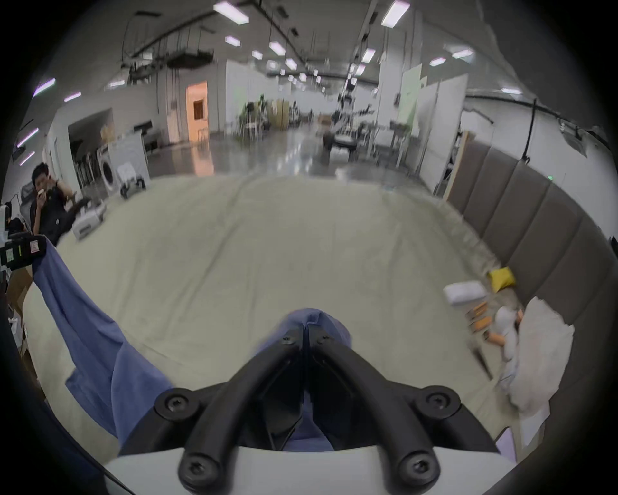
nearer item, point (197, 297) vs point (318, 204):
Point (197, 297)
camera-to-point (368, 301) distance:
1 foot
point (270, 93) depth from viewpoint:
16 feet
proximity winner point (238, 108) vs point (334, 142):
Point (334, 142)
